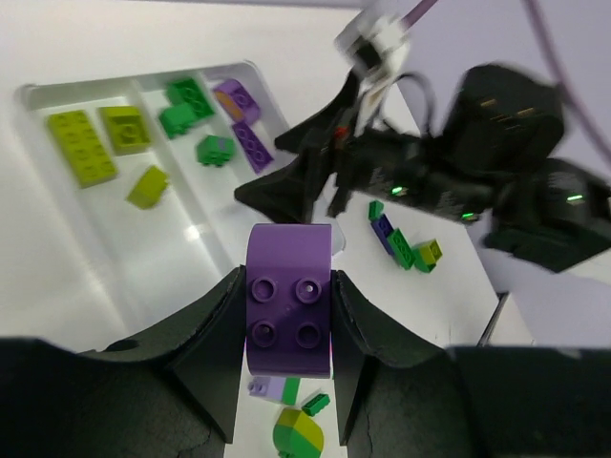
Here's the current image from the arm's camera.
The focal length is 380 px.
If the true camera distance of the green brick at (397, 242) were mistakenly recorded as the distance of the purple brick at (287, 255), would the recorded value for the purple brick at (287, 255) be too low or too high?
too high
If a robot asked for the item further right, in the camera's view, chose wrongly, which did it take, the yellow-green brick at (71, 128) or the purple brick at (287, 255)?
the yellow-green brick
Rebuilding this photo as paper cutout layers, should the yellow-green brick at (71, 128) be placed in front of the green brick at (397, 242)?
yes
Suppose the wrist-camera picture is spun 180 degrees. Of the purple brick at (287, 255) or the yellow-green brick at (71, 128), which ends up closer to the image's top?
the purple brick
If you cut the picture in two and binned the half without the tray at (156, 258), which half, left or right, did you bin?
right
